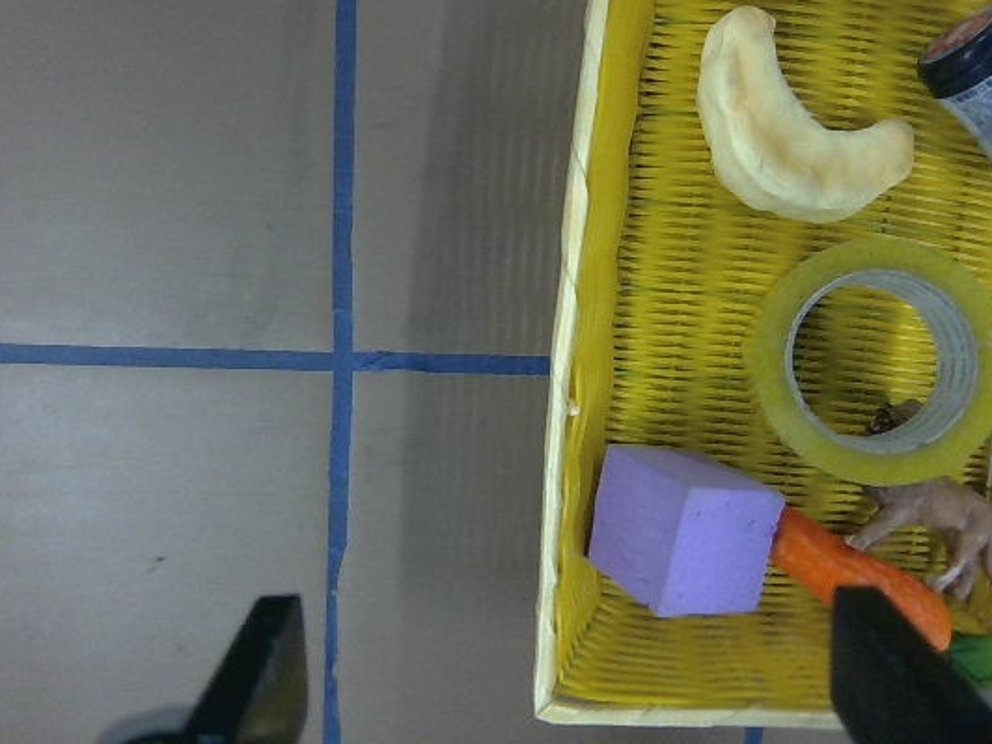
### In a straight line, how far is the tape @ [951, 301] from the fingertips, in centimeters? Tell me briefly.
Straight-line range from the fingertips to the tape @ [951, 301]: 29.4 cm.

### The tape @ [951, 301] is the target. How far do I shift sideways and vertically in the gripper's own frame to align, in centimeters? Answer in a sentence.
Aligning the claw with the tape @ [951, 301] in the end effector's frame takes 18.6 cm right and 3.4 cm up.

